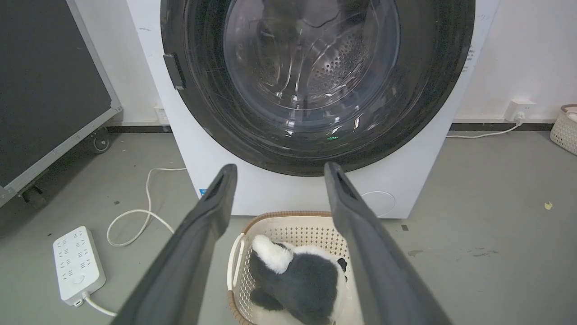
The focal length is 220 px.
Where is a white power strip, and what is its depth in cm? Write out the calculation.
Location: (79, 266)
Edges: (56, 273), (99, 259)
Apparent span = sqrt((99 - 56)**2 + (273 - 259)**2) = 45 px
True span ~ 11.4 cm
Distance = focal length * true span / apparent span = 220 * 11.4 / 45 = 55.7 cm
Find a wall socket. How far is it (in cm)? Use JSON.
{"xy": [524, 106], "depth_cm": 90.5}
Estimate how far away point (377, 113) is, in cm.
40.9
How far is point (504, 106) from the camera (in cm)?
95.1
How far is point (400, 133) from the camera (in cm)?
41.0
